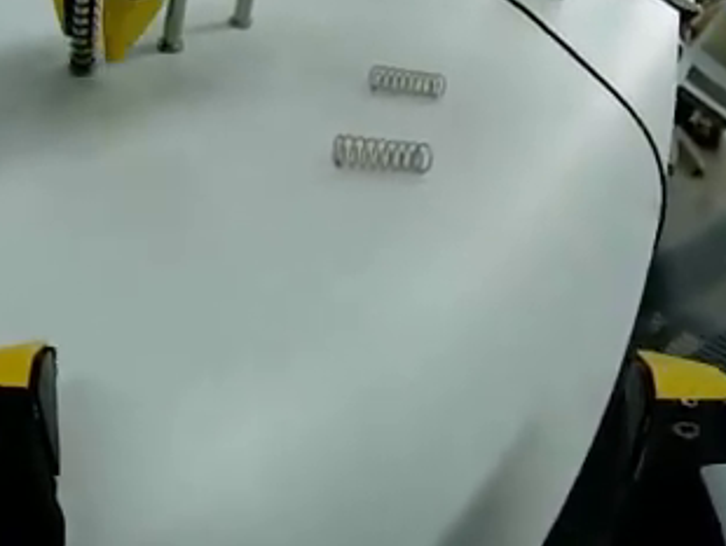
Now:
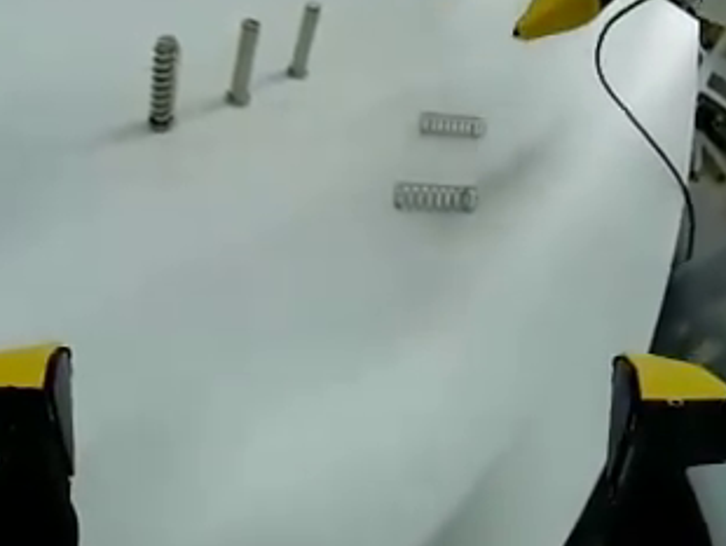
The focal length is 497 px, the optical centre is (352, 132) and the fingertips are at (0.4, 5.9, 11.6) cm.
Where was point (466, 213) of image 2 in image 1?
[418, 173]
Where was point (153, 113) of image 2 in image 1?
[75, 56]
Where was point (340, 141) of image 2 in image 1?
[280, 91]
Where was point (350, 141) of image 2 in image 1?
[290, 92]
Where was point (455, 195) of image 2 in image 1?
[405, 153]
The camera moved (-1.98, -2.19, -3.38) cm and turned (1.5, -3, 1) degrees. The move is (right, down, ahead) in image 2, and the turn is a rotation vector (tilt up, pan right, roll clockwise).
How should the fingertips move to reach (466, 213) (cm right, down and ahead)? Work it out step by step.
In image 1: (418, 173)
Lens distortion: too large to triangulate
Depth ≈ 30.0 cm
Right of the camera ≈ 7.0 cm
Down from the camera ≈ 5.1 cm
From the fingertips = (right, down, depth) - fingertips = (7.0, 5.1, 30.0) - (0.4, 5.9, 11.6) = (6.6, -0.8, 18.4) cm
If I closed now, would that point be between the fingertips? no
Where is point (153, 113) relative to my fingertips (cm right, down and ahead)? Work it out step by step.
In image 1: (75, 56)
Lens distortion: too large to triangulate
Depth ≈ 27.8 cm
Right of the camera ≈ -11.8 cm
Down from the camera ≈ -1.1 cm
From the fingertips = (right, down, depth) - fingertips = (-11.8, -1.1, 27.8) - (0.4, 5.9, 11.6) = (-12.2, -7.0, 16.2) cm
If I closed now, would that point be between the fingertips? no
